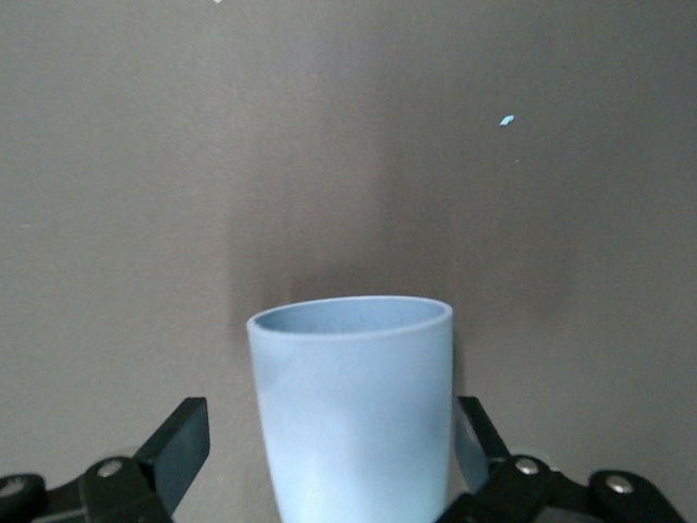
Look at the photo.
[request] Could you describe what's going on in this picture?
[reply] A plain, pale blue cup without a visible handle sits between two black gripper fingers. Behind it is a plain grayish-brown surface with soft shadows and a tiny light-colored fleck. Little else is in view.
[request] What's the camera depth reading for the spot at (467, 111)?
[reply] 213 mm from the camera.
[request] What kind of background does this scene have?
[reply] A plain grayish-brown surface
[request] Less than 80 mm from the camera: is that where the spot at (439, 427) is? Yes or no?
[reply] no
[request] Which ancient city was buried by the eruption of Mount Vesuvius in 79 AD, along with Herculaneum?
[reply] Pompeii
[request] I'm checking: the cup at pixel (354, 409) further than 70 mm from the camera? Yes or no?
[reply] yes
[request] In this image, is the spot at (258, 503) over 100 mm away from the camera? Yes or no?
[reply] yes
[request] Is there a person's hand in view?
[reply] No, there is no hand in view.
